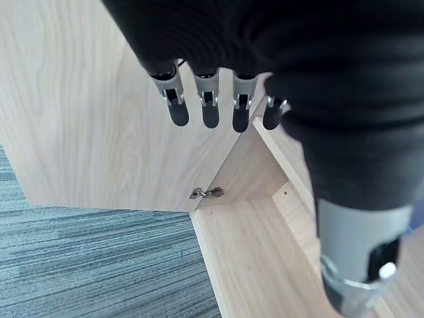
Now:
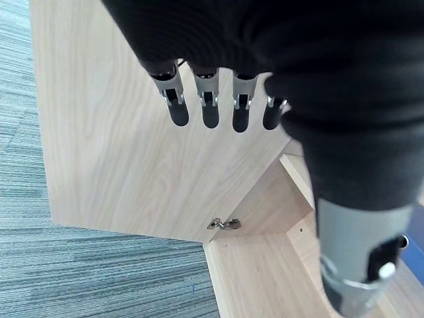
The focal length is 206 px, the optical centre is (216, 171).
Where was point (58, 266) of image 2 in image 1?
[43, 244]
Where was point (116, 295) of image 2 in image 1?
[105, 266]
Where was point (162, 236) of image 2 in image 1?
[147, 208]
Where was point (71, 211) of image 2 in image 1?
[45, 191]
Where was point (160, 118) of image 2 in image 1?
[112, 84]
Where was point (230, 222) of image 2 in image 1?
[212, 190]
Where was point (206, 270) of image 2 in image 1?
[193, 237]
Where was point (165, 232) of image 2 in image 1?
[148, 205]
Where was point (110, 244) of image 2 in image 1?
[94, 220]
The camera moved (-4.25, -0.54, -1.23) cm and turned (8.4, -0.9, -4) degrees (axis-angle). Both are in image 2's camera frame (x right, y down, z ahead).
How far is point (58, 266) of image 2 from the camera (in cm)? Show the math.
Same point in image 1: (43, 244)
Lens distortion: small
With the camera's turn undone = (43, 244) rotated by (-8.4, 0.9, 4) degrees = (32, 266)
Shift in x = 32 - 58 = -26 px
Pixels from centre = 32 - 216 = -184 px
Depth = (focal length * move right - pixels from centre * move ahead) / shift = (206 * (-4.25) - (-184) * (-1.23)) / (-26) = (-875.5 - 226.32) / (-26) = -1101.82 / (-26) = 42.4 cm
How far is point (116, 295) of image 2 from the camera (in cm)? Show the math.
Same point in image 1: (105, 266)
Lens distortion: small
With the camera's turn undone = (105, 266) rotated by (-8.4, 0.9, 4) degrees = (93, 296)
Shift in x = 93 - 116 = -23 px
Pixels from centre = 93 - 216 = -123 px
Depth = (focal length * move right - pixels from centre * move ahead) / shift = (206 * (-4.25) - (-123) * (-1.23)) / (-23) = (-875.5 - 151.29) / (-23) = -1026.79 / (-23) = 44.6 cm
